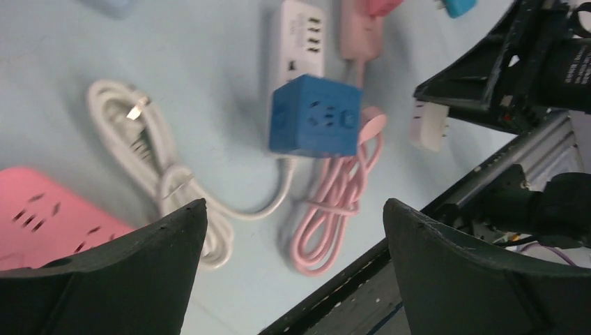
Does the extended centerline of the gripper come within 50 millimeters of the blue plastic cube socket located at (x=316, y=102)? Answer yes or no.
yes
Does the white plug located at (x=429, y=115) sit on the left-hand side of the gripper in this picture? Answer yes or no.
no
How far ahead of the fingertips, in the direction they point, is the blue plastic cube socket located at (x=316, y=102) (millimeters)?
About 109 millimeters along the axis.
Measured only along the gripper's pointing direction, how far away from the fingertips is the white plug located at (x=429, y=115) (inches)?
About 6.6 inches.
